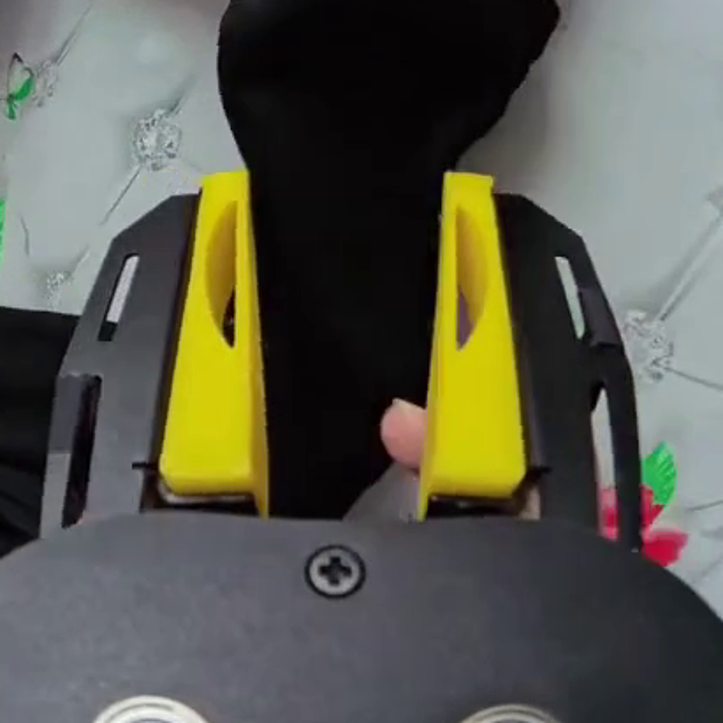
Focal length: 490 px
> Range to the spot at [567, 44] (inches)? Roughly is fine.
6 inches
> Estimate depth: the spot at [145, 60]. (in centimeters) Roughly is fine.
21 centimeters
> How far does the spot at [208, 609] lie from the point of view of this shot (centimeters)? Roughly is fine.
5 centimeters
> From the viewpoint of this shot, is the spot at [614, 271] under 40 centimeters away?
yep
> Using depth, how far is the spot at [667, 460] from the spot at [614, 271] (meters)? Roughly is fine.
0.08 meters
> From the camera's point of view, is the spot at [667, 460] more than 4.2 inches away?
yep
